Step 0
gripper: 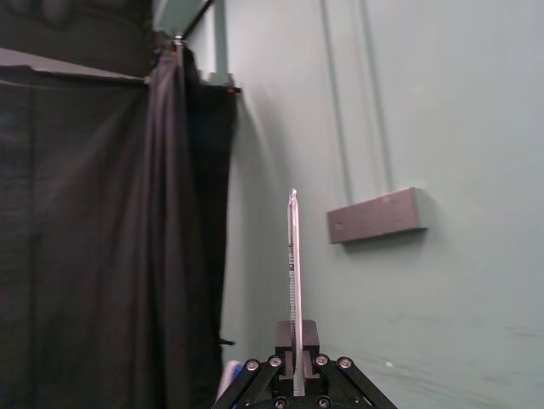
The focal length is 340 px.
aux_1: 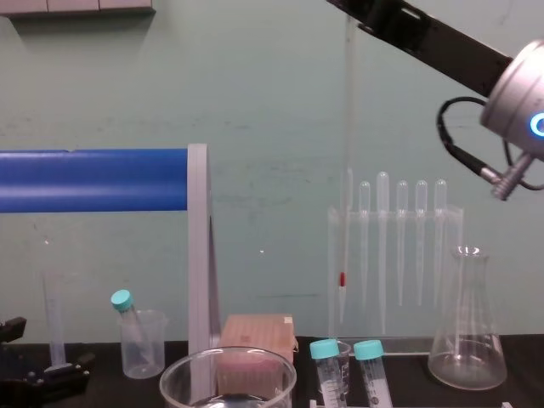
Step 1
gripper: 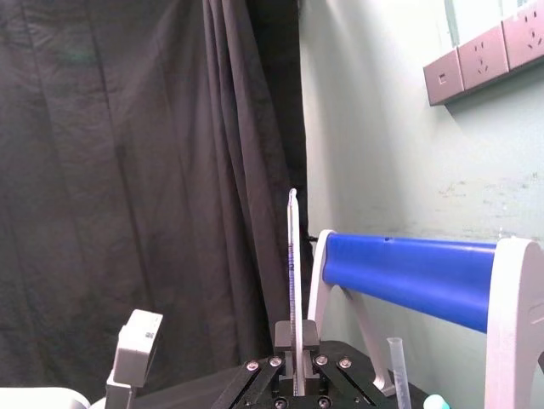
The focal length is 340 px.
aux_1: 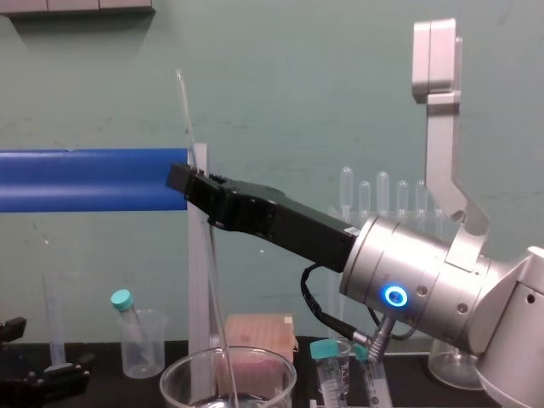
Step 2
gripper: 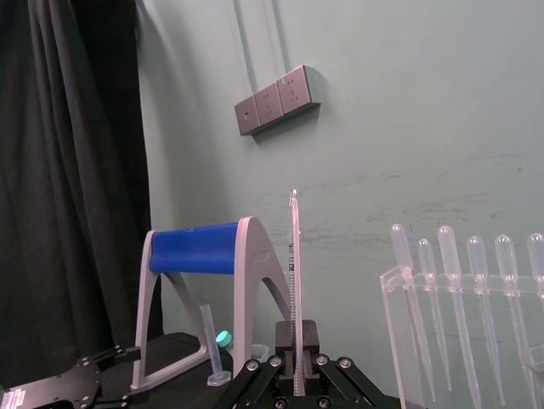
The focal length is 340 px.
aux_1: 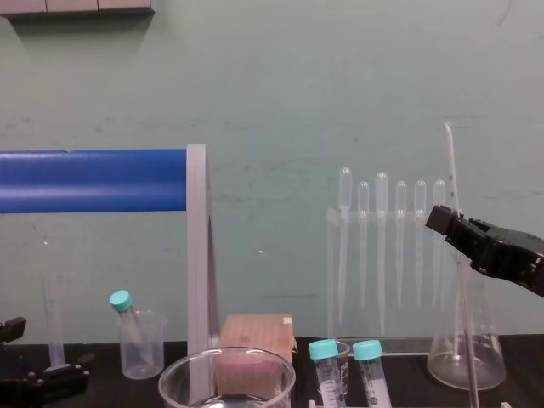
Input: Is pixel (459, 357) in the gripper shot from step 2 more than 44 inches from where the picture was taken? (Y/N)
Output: N
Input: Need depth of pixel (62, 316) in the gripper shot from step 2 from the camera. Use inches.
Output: Approx. 41.9 inches
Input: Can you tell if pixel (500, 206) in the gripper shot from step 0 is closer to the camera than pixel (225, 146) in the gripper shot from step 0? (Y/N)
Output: Y
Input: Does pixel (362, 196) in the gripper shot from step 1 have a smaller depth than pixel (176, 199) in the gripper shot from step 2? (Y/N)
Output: Y
